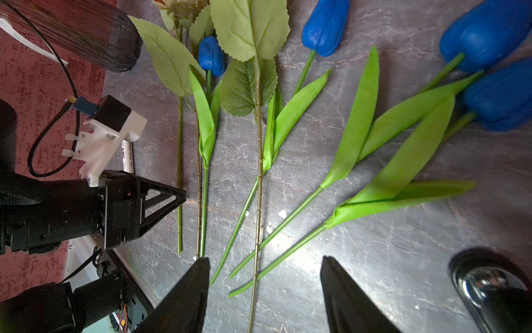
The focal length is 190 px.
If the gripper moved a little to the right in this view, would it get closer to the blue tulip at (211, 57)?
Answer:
No
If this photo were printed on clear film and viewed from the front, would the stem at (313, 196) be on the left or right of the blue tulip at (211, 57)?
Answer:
Right
